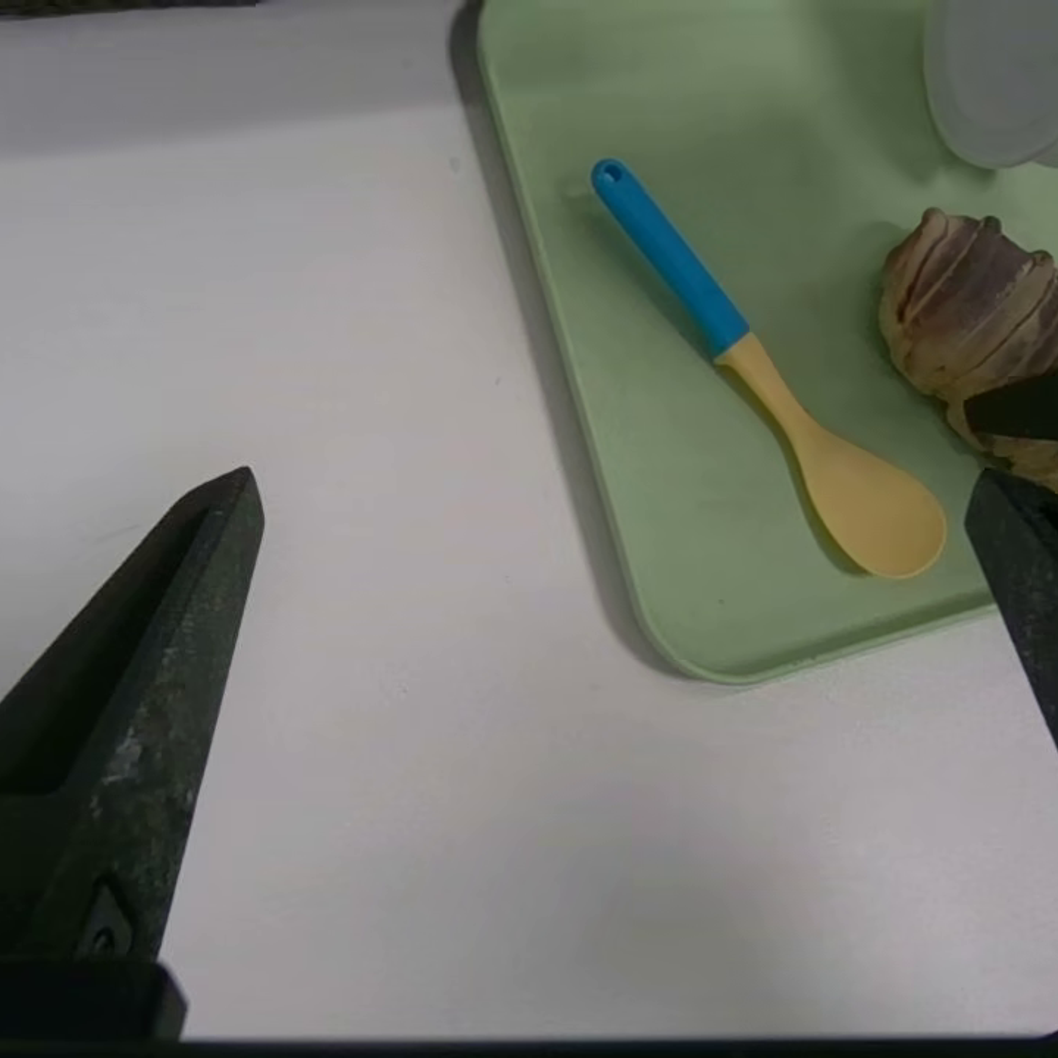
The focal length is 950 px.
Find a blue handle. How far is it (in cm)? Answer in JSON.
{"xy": [619, 188], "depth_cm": 32.8}
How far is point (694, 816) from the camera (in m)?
0.310
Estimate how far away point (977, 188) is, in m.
0.387
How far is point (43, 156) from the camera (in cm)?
30.6
